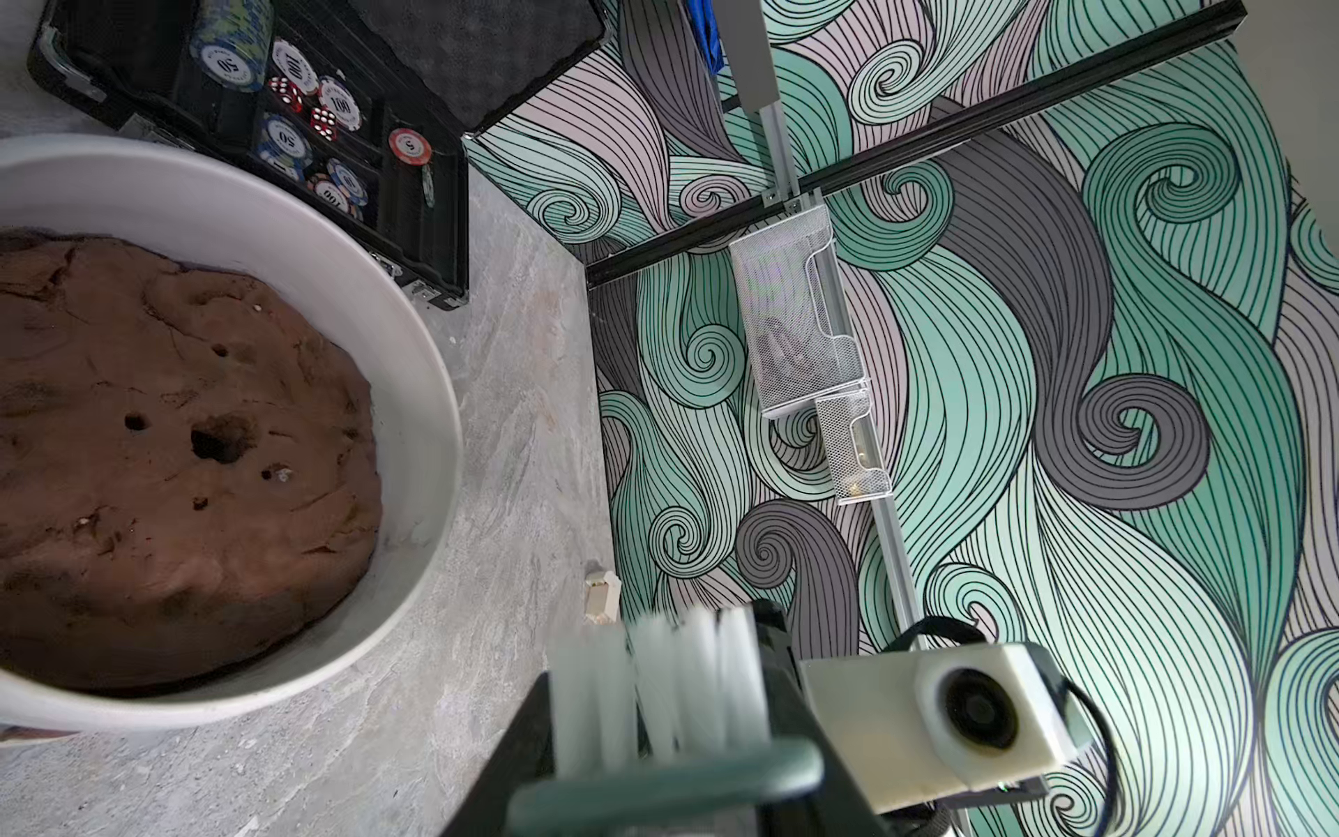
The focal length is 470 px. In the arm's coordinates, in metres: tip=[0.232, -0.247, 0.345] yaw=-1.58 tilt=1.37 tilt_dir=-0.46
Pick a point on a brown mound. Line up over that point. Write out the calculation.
Brown mound: pixel (182, 448)
Going straight down, the gripper lands at: (199, 725)
Offset right in the picture ≈ -0.029 m
Offset up in the picture ≈ 0.098 m
Picture right, in the arm's axes = (cos(yaw), sin(yaw)) = (cos(-1.58), sin(-1.58)) = (-0.009, -1.000)
Picture up, in the arm's axes = (-sin(yaw), cos(yaw)) = (1.000, -0.009)
Move = offset right × picture right + offset up × picture up = -0.029 × (-0.009, -1.000) + 0.098 × (1.000, -0.009) = (0.098, 0.028) m
New position = tip + move = (0.232, -0.247) + (0.098, 0.028) = (0.330, -0.219) m
Distance to move = √(0.098² + 0.028²) = 0.102 m
Lined up before the move (within 0.02 m)? 0.102 ≥ 0.02, so no
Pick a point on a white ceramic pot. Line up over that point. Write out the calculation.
White ceramic pot: pixel (405, 347)
Going straight down, the gripper lands at: (199, 725)
Offset right in the picture ≈ 0.022 m
Offset up in the picture ≈ 0.183 m
Picture right, in the arm's axes = (cos(yaw), sin(yaw)) = (cos(-1.58), sin(-1.58)) = (-0.009, -1.000)
Picture up, in the arm's axes = (-sin(yaw), cos(yaw)) = (1.000, -0.009)
Move = offset right × picture right + offset up × picture up = 0.022 × (-0.009, -1.000) + 0.183 × (1.000, -0.009) = (0.183, -0.024) m
New position = tip + move = (0.232, -0.247) + (0.183, -0.024) = (0.415, -0.271) m
Distance to move = √(0.183² + (-0.024)²) = 0.185 m
Lined up before the move (within 0.02 m)? 0.185 ≥ 0.02, so no
